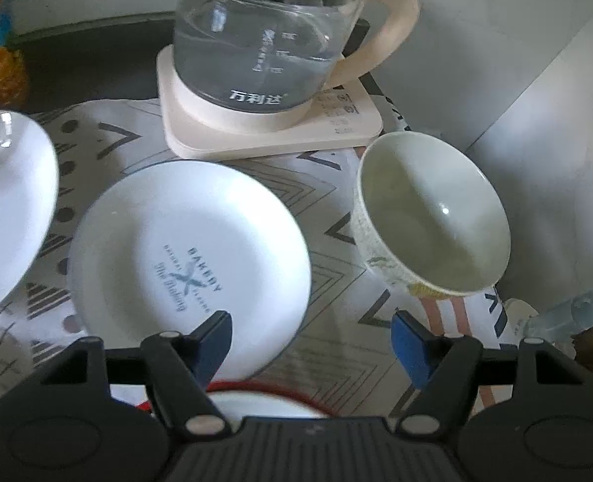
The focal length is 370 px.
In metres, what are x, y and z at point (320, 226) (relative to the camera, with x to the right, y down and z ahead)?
(0.021, -0.012, 0.316)

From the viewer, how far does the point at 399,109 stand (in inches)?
26.44

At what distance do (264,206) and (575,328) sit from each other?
61.6 centimetres

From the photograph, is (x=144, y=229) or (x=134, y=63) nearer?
(x=144, y=229)

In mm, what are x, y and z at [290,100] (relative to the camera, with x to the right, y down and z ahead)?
(-5, -114, 283)

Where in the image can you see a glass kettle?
[267,22]

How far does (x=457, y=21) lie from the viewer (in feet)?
1.55

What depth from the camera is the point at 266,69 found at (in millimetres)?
244

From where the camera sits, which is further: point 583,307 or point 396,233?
point 583,307

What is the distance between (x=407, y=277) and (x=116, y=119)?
283mm

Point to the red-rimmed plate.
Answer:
(262, 387)

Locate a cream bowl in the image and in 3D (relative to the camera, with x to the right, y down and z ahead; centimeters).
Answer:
[431,216], at (13.2, -2.4, 34.4)

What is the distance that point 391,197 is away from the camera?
343mm

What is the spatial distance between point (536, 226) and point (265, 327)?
2.721 ft

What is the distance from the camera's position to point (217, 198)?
28.5cm

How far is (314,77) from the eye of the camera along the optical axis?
10.87 inches

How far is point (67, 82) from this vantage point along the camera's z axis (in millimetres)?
299

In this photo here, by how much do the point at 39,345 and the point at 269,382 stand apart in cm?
17.1

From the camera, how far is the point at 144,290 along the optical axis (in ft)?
0.82

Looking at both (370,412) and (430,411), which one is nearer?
(430,411)
